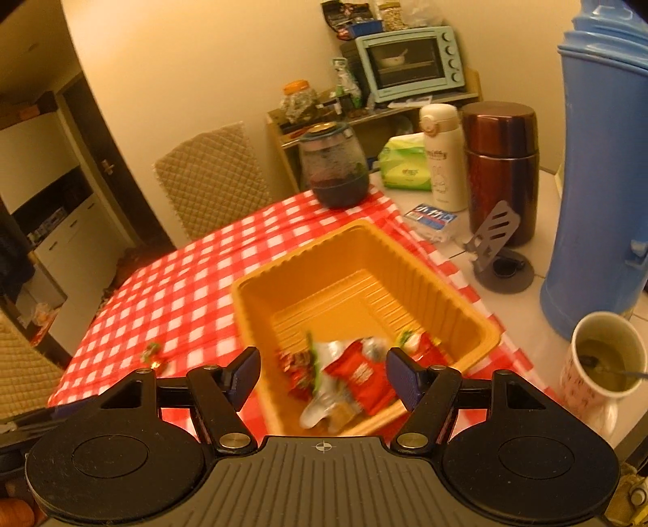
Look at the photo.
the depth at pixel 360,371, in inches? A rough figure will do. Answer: about 10 inches
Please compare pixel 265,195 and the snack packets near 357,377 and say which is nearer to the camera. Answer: the snack packets near 357,377
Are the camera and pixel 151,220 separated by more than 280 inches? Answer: no
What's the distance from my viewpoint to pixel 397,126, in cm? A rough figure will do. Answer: about 113 centimetres
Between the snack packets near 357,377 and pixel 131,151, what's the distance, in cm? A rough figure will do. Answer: about 153 centimetres
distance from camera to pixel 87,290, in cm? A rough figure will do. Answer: about 203 centimetres
